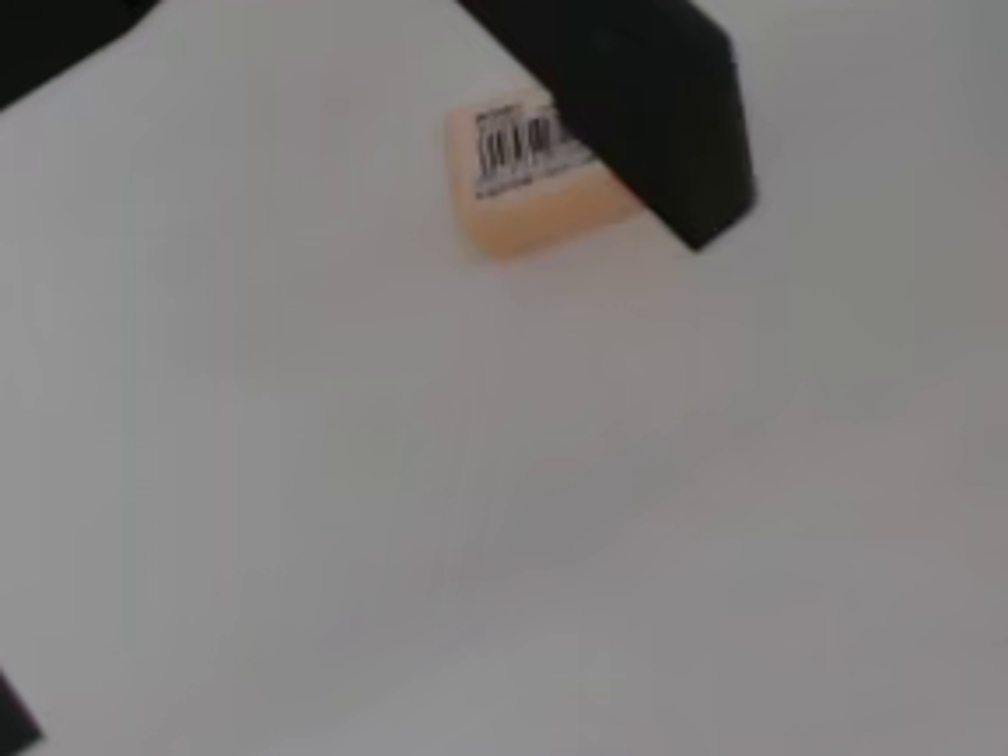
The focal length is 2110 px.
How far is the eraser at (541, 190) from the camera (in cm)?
31.6
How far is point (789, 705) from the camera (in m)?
0.270
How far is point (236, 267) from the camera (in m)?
0.330
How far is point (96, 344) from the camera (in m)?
0.330
